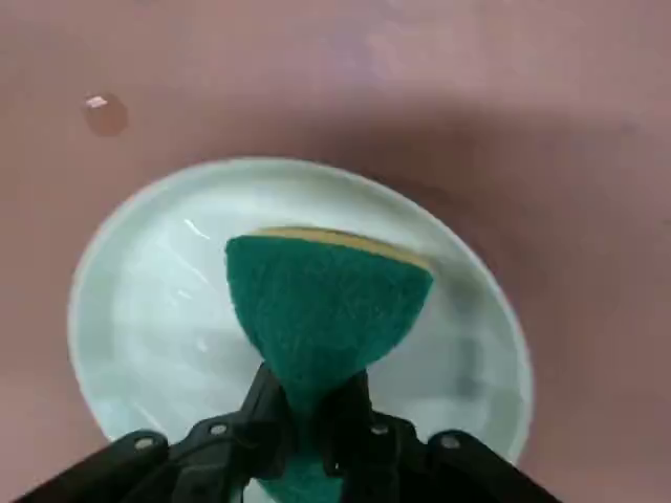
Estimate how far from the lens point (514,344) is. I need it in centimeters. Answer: about 13.9 centimeters
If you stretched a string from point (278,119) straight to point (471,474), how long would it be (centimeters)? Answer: about 12.1 centimeters
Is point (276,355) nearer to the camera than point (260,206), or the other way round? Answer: point (276,355)
